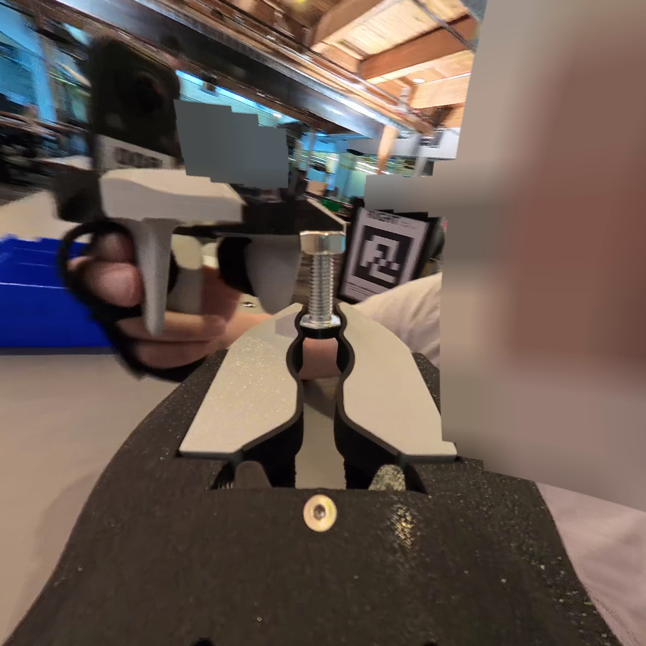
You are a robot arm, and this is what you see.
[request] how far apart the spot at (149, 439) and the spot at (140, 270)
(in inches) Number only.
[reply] 3.0
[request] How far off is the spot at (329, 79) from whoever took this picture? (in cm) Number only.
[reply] 480.2
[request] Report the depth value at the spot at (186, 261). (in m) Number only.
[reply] 0.158
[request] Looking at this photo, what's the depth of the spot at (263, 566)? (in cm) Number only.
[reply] 4.3
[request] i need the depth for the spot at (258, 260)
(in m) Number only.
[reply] 0.154
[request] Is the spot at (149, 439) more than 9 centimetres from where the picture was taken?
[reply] No.
